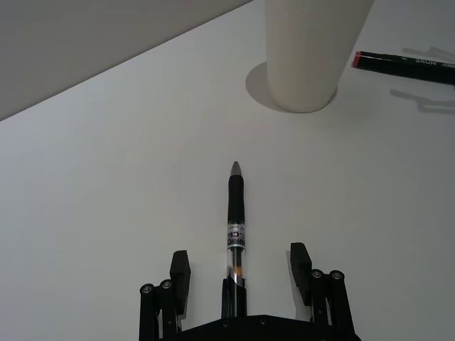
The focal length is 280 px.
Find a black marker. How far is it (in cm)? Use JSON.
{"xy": [405, 67], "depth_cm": 28.3}
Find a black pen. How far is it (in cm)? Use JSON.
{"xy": [237, 213], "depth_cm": 19.5}
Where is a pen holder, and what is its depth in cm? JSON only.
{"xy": [306, 57], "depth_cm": 21.5}
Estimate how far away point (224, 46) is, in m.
0.340
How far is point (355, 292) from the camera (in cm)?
17.3
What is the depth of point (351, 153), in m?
0.236
